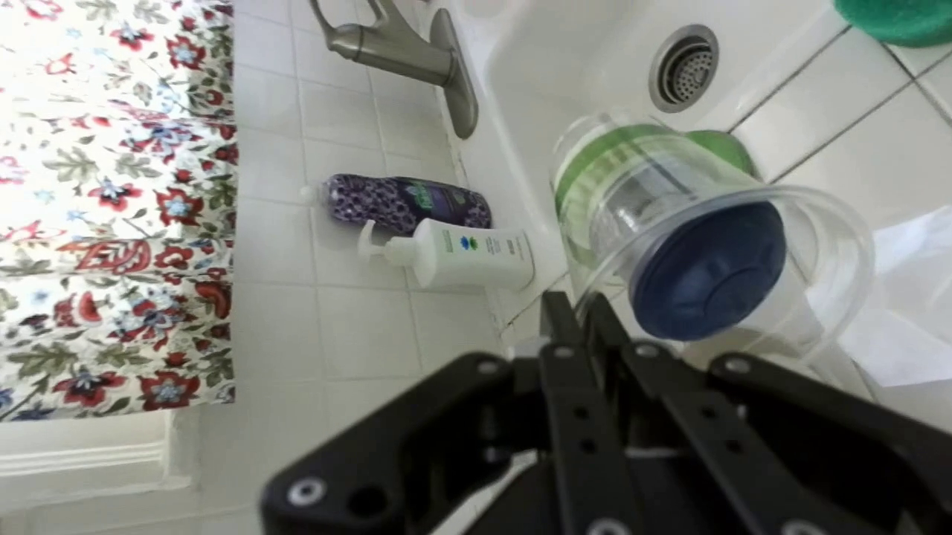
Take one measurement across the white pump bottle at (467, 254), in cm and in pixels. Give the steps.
Physical size ≈ 20.5 cm
Endpoints: (358, 252), (532, 256)
Size in the image = √((532 - 358)² + (256 - 252)²) = 174 px
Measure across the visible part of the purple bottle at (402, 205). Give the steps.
Physical size ≈ 22.1 cm
Endpoints: (325, 200), (490, 212)
Size in the image = √((490 - 325)² + (212 - 200)²) = 165 px
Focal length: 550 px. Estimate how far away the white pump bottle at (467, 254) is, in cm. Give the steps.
Distance = focal length · physical size / size in the image = 550 · 20.5 / 174 = 64.8 cm
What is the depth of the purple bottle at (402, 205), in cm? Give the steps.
Distance = focal length · physical size / size in the image = 550 · 22.1 / 165 = 73.7 cm
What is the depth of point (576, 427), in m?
0.094
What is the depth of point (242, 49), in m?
0.771
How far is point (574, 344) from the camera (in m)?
0.132
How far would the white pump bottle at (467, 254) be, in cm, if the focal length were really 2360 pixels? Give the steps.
Distance = focal length · physical size / size in the image = 2360 · 20.5 / 174 = 278.0 cm
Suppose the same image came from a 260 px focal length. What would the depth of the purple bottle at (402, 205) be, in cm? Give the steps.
Distance = focal length · physical size / size in the image = 260 · 22.1 / 165 = 34.8 cm
